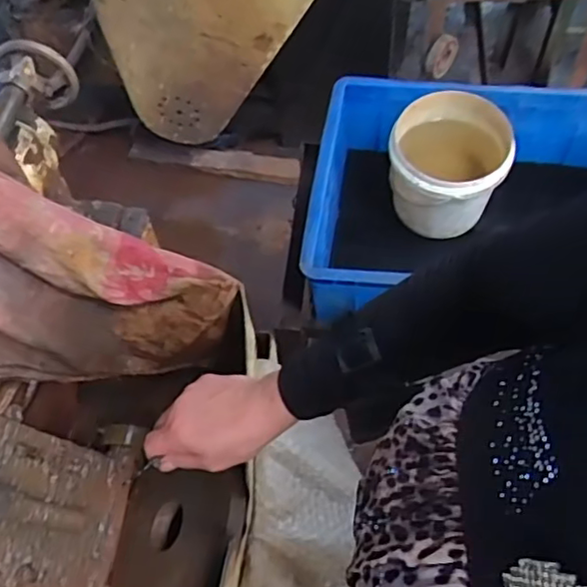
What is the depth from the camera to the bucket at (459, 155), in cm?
88.8
